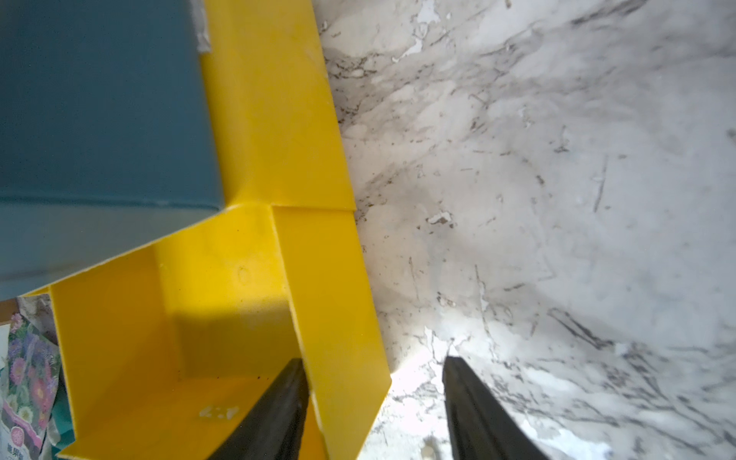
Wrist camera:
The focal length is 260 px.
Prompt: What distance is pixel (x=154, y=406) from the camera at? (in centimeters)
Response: 18

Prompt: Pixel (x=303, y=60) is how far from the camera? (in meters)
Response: 0.11

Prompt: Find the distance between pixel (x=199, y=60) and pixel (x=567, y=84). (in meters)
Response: 0.13

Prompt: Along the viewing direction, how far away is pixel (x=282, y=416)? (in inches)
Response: 3

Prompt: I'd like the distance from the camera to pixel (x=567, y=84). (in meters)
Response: 0.10

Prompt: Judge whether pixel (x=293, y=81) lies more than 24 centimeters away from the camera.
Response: Nope.

